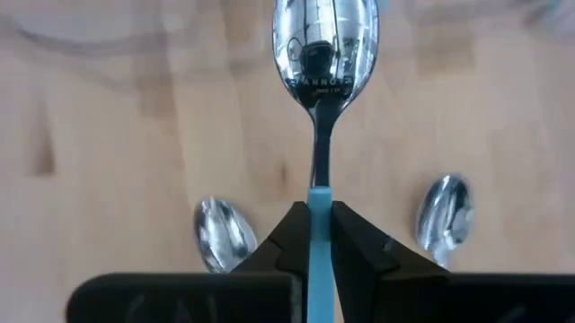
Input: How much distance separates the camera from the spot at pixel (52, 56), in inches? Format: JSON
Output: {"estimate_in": 8.4}
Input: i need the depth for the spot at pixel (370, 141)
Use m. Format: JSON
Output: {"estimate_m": 0.212}
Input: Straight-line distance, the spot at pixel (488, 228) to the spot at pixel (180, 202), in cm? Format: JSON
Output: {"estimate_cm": 22.6}
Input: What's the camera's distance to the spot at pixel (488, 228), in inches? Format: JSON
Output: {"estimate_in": 8.3}
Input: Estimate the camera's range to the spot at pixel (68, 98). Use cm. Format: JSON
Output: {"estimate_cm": 21.4}
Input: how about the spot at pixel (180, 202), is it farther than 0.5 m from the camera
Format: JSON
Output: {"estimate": false}
